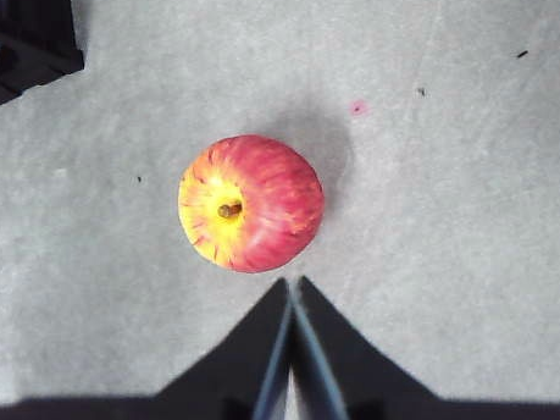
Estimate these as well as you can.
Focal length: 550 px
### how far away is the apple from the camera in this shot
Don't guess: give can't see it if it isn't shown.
About 27.0 cm from the camera.

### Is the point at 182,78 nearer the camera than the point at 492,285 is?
nope

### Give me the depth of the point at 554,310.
26.4 cm, roughly.

